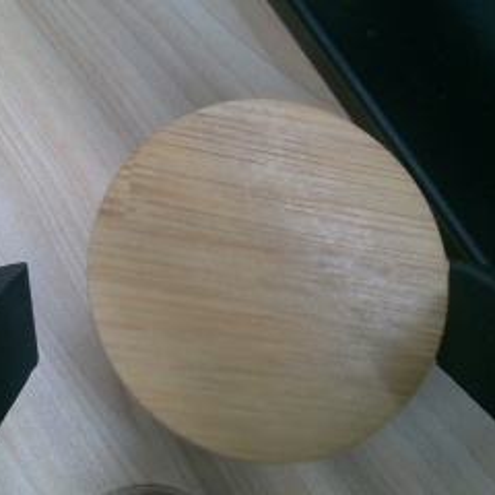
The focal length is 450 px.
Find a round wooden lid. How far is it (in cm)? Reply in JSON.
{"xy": [269, 265], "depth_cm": 8.2}
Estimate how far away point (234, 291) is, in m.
0.081
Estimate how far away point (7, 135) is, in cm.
17.0
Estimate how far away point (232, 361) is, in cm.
7.8
